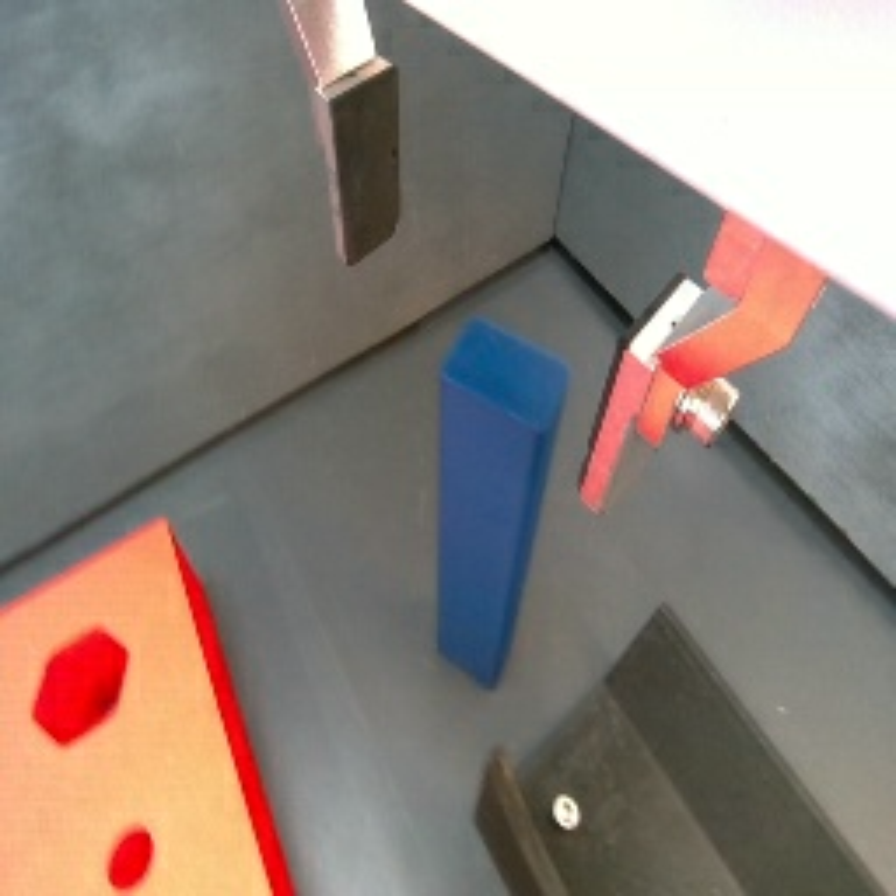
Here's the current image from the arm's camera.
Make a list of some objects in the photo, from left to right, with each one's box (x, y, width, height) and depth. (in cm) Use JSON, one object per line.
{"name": "red box with holes", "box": [0, 522, 294, 374], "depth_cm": 19.9}
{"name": "blue rectangular block", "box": [438, 318, 129, 368], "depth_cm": 14.9}
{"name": "black metal bracket", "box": [476, 609, 410, 287], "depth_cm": 23.8}

